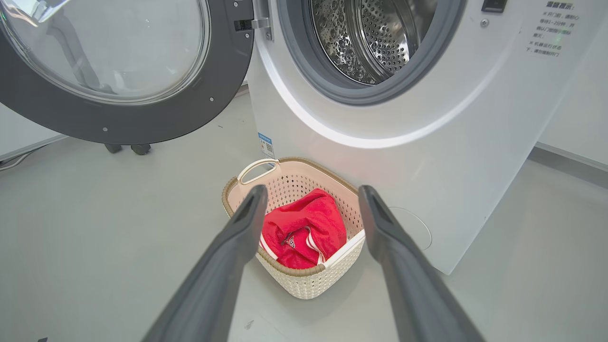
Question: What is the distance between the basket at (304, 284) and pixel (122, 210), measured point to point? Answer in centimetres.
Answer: 61.6 centimetres.

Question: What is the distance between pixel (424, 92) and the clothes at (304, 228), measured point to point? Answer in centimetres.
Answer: 30.9 centimetres.

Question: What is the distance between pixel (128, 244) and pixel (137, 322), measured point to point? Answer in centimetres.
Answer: 22.2 centimetres.

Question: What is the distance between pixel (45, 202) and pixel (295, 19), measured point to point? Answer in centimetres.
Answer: 94.8 centimetres.

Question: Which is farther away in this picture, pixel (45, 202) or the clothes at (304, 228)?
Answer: Pixel (45, 202).

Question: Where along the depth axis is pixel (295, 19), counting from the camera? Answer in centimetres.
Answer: 42.5 centimetres.

